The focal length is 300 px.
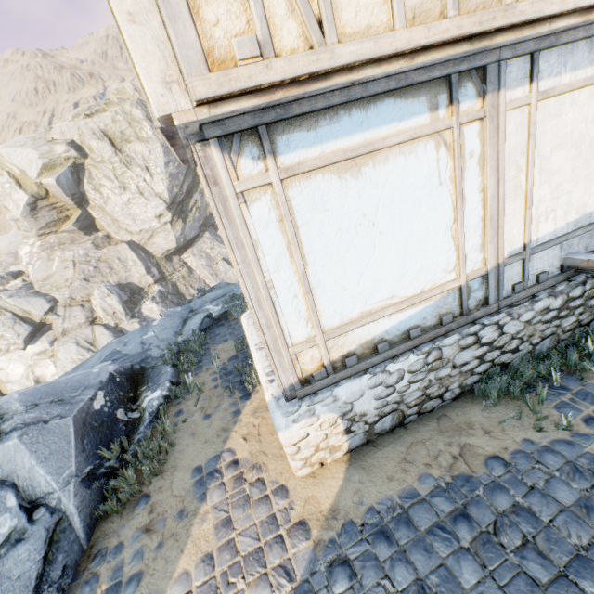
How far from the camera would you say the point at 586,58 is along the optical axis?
3.28 meters

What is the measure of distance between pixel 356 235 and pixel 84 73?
9729 centimetres

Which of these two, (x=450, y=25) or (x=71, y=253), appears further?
(x=71, y=253)

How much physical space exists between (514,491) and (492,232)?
284 centimetres

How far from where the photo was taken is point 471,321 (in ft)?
13.1

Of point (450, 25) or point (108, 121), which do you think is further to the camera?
point (108, 121)

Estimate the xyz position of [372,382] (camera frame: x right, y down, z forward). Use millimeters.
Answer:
(927, 1052, 3639)

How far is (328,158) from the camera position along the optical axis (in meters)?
2.78

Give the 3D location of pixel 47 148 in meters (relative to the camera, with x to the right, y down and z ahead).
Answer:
(-23.02, -13.76, 27.44)

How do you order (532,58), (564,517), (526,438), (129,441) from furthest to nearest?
(129,441)
(526,438)
(532,58)
(564,517)

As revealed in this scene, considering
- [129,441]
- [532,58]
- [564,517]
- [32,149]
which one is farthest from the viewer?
[32,149]

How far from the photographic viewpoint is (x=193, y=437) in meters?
4.87

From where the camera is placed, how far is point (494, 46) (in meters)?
2.50

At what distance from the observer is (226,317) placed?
8875mm

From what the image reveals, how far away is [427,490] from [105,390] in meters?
5.29

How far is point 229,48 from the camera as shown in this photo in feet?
6.07

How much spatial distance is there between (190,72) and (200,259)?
31.7 metres

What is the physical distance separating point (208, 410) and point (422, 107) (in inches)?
214

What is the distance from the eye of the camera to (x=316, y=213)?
295cm

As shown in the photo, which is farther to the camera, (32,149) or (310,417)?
(32,149)

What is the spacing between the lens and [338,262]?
3.20m

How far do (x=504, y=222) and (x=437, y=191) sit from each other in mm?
1127

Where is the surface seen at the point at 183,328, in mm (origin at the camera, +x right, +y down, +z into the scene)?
(-3281, 897, 8570)
